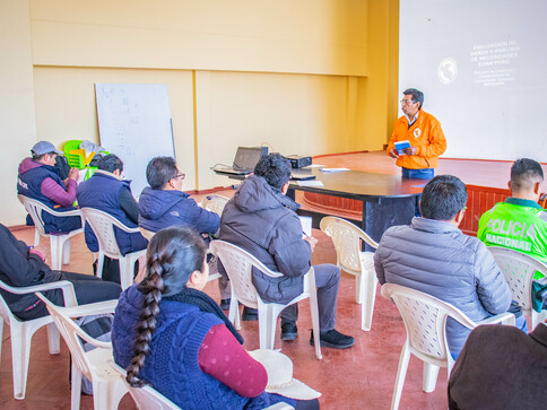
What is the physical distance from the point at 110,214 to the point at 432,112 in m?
7.01

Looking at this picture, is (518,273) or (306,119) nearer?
(518,273)

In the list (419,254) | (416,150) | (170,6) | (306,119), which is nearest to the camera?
(419,254)

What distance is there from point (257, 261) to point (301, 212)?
2.89 m

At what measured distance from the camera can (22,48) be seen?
269 inches

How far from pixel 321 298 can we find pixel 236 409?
5.76ft

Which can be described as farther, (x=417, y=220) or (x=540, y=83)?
(x=540, y=83)

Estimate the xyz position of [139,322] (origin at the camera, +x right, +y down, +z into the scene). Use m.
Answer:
(-0.38, 0.34, 1.66)

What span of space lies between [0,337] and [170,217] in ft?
3.90

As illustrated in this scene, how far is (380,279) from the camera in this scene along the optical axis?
2759 mm

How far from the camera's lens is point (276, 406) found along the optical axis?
1.84 metres

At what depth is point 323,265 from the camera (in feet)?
11.3

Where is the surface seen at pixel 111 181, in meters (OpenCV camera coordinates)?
(-1.18, -0.17, 4.24)

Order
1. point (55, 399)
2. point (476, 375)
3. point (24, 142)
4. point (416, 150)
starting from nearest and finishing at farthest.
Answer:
point (476, 375), point (55, 399), point (416, 150), point (24, 142)

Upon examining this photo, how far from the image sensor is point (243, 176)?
225 inches

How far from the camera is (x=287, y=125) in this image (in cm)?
1086

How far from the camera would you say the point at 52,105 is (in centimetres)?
747

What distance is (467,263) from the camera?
2.35 meters

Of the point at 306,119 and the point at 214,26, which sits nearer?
the point at 214,26

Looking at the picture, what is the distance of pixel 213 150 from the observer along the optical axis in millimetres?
9403

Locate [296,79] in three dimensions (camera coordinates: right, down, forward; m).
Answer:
(0.44, -2.38, 10.85)

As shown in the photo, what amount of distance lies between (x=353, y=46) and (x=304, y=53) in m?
1.66

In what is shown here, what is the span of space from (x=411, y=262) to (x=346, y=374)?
1009 mm
